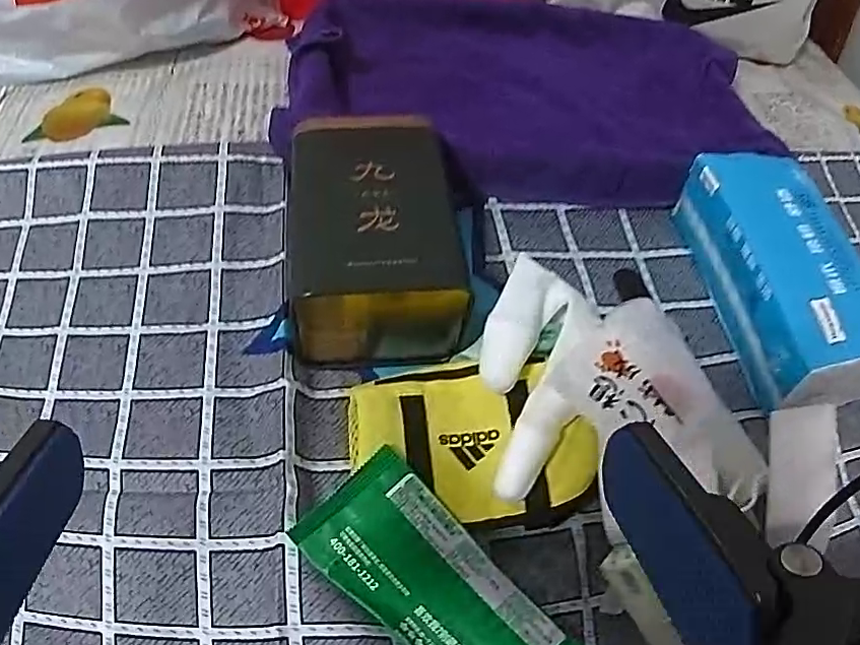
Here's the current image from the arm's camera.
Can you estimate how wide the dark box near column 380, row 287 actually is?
Approximately 0.077 m.
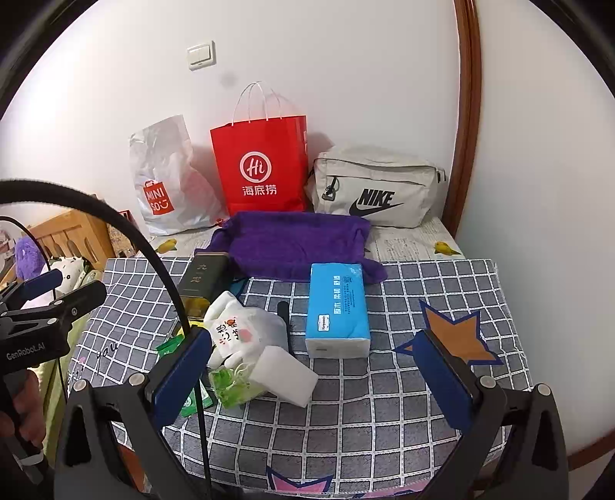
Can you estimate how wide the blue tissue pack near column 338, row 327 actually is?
Approximately 0.084 m.
